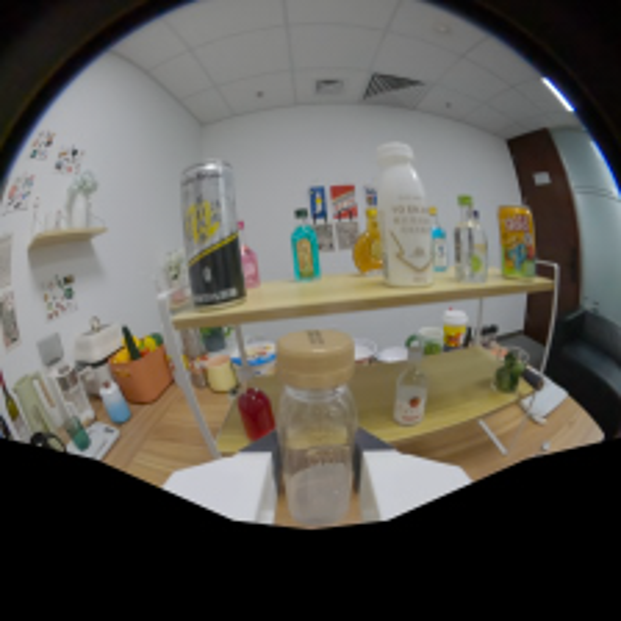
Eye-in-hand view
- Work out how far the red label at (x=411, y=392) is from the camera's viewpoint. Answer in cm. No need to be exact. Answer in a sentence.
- The red label at (x=411, y=392) lies at roughly 24 centimetres from the camera.
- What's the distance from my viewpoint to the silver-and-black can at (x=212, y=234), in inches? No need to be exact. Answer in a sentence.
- From the lens, the silver-and-black can at (x=212, y=234) is about 8 inches away.
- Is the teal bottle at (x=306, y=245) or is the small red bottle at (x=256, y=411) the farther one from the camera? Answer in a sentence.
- Between the teal bottle at (x=306, y=245) and the small red bottle at (x=256, y=411), the more distant from the lens is the teal bottle.
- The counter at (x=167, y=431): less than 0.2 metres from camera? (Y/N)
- N
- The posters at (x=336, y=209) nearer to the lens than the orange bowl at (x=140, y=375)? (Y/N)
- N
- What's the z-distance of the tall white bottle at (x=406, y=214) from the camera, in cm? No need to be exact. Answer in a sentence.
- The tall white bottle at (x=406, y=214) appears at a camera distance of 19 centimetres.
